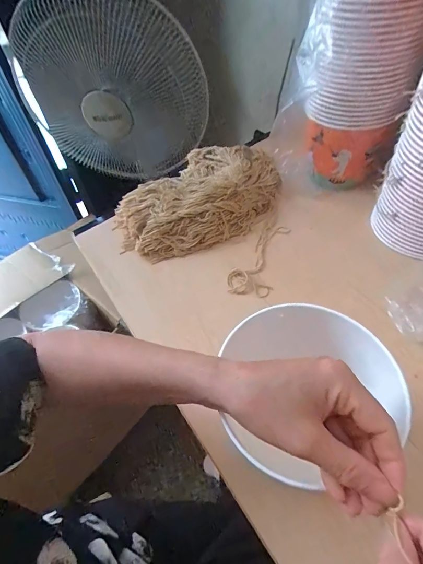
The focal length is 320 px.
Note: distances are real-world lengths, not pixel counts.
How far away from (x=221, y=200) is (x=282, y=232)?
12.8 cm

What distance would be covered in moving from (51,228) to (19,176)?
0.941ft

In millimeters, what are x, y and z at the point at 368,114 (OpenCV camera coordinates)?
(262, -280, 531)

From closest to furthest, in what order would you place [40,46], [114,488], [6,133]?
[114,488] < [40,46] < [6,133]

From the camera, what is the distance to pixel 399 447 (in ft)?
0.69

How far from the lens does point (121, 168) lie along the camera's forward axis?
3.131ft

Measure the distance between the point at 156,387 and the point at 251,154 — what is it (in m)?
0.53

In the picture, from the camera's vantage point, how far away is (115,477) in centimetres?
47.5

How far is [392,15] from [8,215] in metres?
1.42

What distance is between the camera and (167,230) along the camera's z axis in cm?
56.9

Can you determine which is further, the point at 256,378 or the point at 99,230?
the point at 99,230

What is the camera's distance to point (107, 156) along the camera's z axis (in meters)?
0.90

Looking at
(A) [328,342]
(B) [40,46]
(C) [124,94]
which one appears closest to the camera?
(A) [328,342]

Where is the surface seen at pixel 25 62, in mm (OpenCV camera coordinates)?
(-440, -521, 755)

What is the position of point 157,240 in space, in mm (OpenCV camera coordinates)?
(-97, -74, 569)

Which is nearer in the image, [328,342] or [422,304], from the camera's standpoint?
[328,342]

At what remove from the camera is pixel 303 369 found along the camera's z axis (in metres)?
0.22

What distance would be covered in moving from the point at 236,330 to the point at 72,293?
0.71m

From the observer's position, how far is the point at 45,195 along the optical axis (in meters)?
1.19

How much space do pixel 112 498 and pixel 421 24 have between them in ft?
2.63

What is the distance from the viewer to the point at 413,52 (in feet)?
1.52

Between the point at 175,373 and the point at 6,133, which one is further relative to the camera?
the point at 6,133

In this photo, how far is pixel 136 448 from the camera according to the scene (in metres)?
0.49
